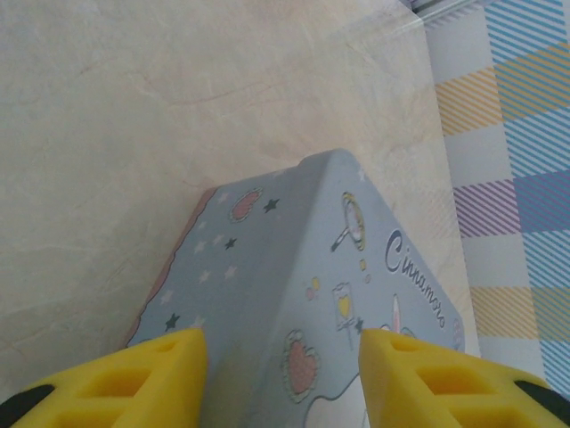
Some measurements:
(1) pixel (264, 154) vs pixel (419, 185), which is further away
Solution: pixel (419, 185)
(2) Looking at this photo, what's the depth of pixel (110, 243)?
Solution: about 134 millimeters
(3) Where along the depth axis is pixel (468, 273), counting from the camera?
Solution: about 604 millimeters
(4) For this image, determine the depth of pixel (380, 210).
Solution: about 150 millimeters
(5) Range to pixel (370, 120)?
Solution: about 334 millimeters
